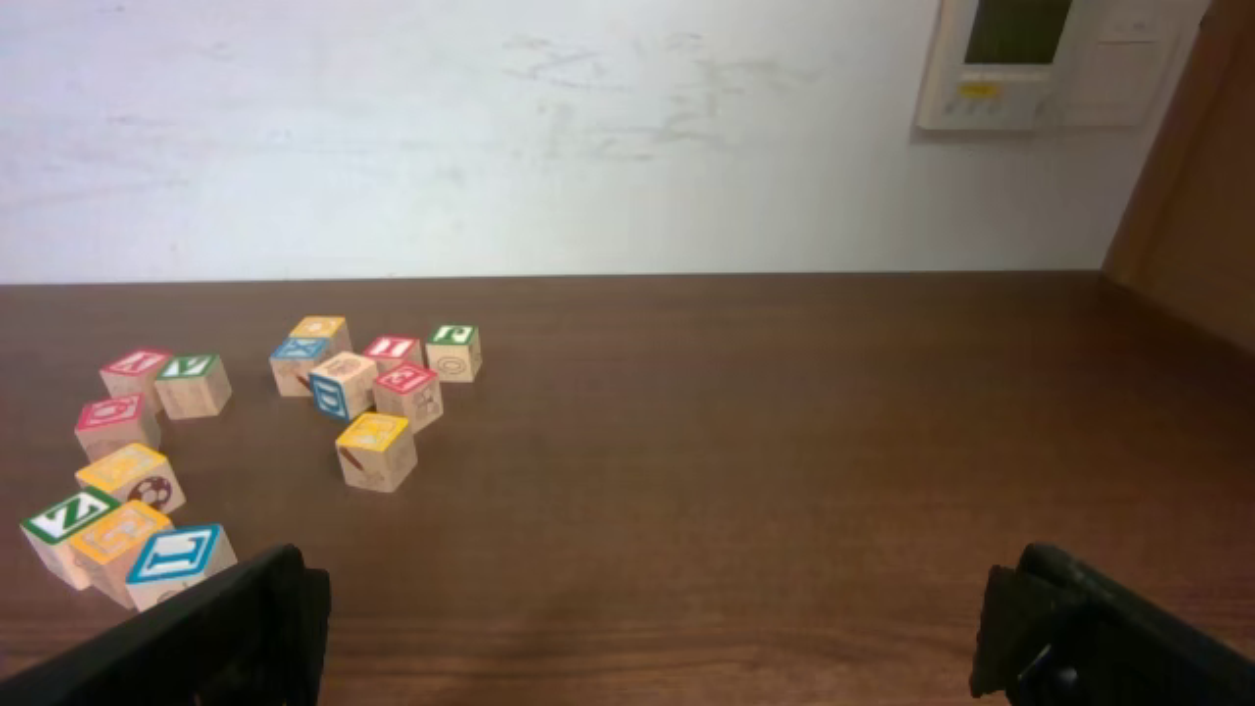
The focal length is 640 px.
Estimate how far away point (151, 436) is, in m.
0.380
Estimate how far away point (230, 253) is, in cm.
59.1
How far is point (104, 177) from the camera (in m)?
0.549
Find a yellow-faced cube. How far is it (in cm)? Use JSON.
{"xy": [377, 452], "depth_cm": 34.4}
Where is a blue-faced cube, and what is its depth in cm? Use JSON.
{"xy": [185, 555], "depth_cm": 27.7}
